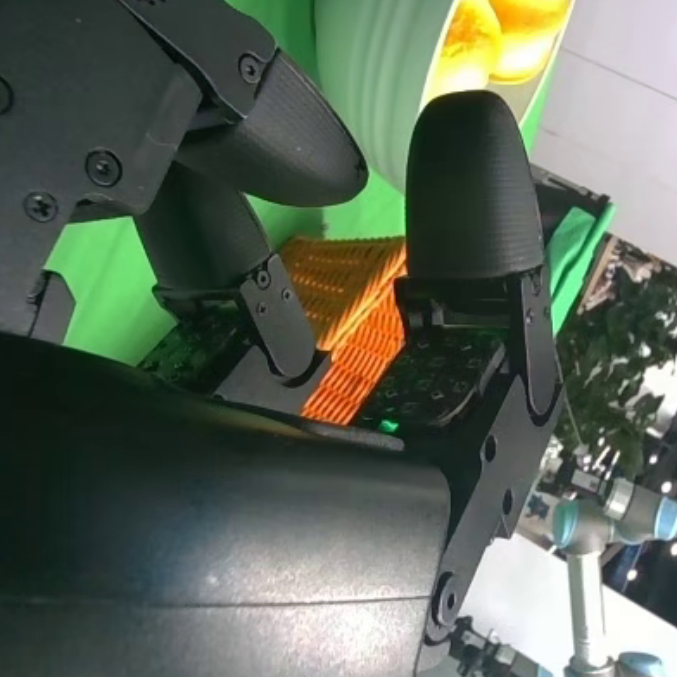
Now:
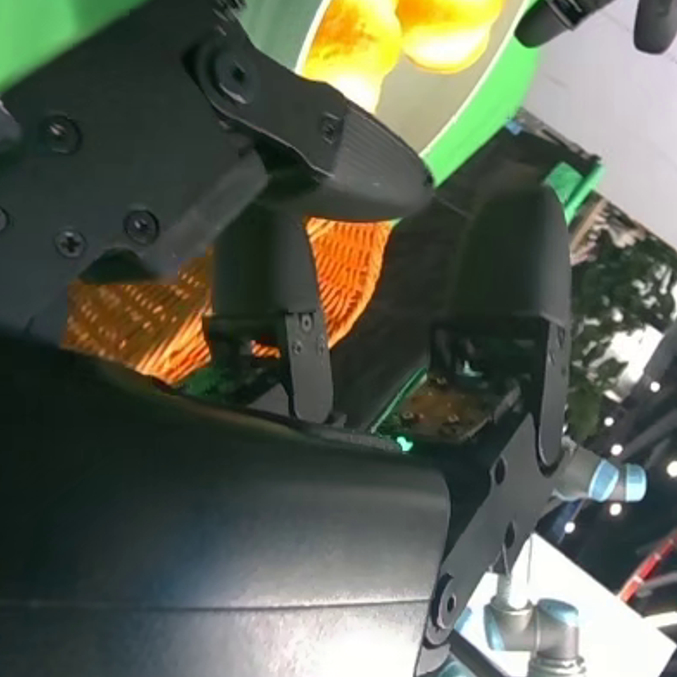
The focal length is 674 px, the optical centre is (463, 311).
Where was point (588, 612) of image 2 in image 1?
[671, 660]
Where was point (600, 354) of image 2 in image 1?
[634, 392]
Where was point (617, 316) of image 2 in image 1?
[645, 351]
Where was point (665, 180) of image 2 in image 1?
[672, 209]
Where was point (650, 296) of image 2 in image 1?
[674, 326]
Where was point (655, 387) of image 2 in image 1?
out of view
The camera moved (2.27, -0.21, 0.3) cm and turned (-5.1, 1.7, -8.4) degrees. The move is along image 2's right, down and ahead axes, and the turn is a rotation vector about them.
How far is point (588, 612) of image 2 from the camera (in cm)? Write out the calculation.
In image 1: (671, 660)
Lens distortion: small
With the camera's turn undone = (671, 660) rotated by (5.1, -1.7, 8.4) degrees = (595, 608)
Shift in x = 595 − 588 = 7 px, too small to triangulate
Depth by eye ≈ 193.7 cm
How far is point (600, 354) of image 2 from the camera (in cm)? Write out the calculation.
In image 1: (634, 392)
Lens distortion: small
With the camera's turn undone = (634, 392) rotated by (5.1, -1.7, 8.4) degrees = (603, 354)
Shift in x = 603 − 600 = 3 px, too small to triangulate
Depth by eye ≈ 473.1 cm
